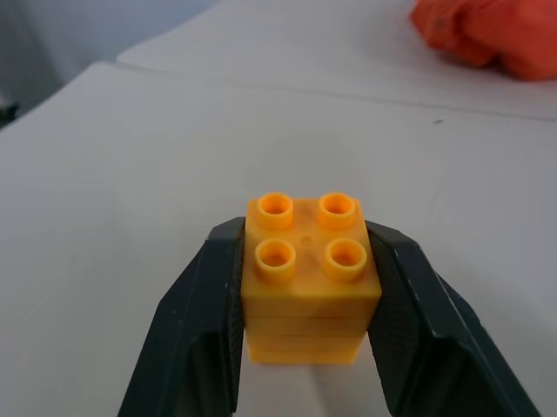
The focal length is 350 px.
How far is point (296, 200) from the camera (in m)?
0.09
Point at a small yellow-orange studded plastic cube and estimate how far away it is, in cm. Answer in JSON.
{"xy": [310, 278], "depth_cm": 7.6}
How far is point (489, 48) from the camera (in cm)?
23.5
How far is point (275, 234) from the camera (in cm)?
8.6
